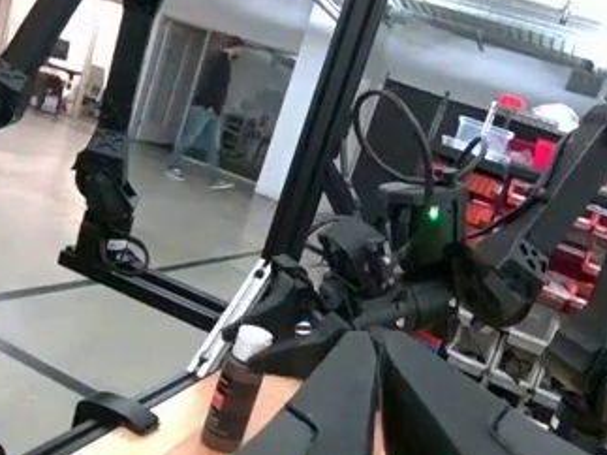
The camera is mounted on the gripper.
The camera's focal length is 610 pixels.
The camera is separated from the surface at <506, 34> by 439 centimetres.
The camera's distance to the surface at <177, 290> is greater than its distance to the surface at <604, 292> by 16 centimetres.
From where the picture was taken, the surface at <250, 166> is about 505 centimetres away.
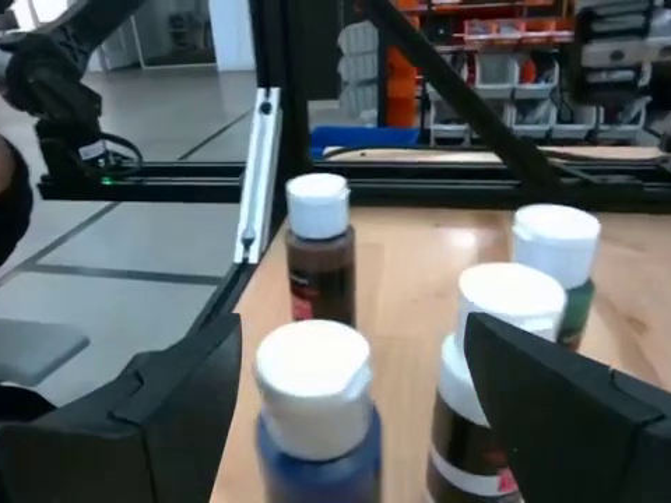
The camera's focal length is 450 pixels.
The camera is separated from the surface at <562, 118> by 184 centimetres.
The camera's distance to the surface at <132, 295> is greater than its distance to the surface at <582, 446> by 167 centimetres.
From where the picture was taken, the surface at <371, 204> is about 41 centimetres away.
